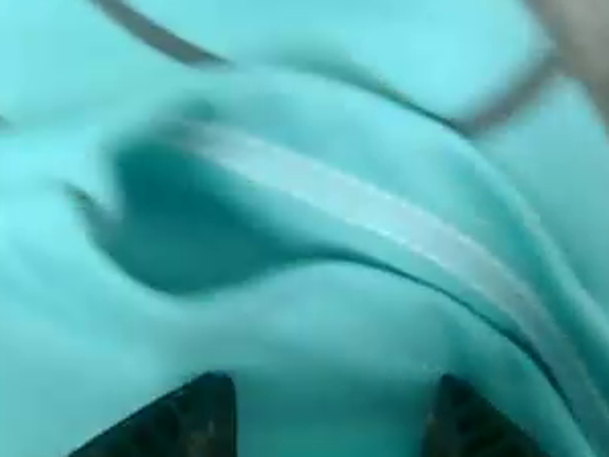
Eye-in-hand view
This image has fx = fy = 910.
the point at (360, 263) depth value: 0.124 m
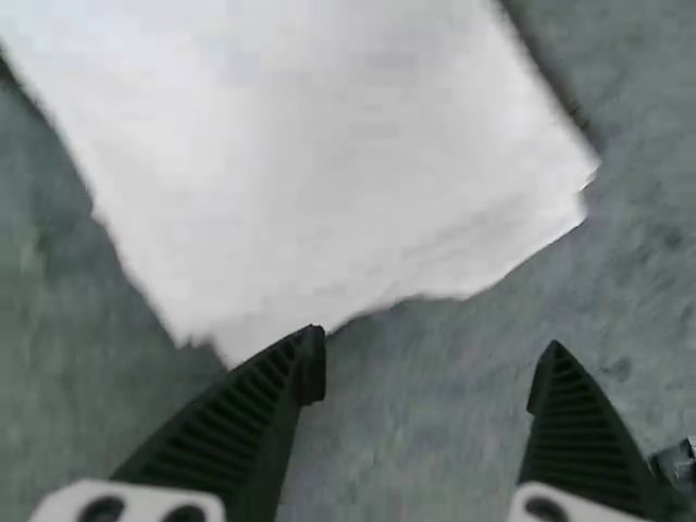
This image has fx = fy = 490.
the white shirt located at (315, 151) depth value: 0.219 m
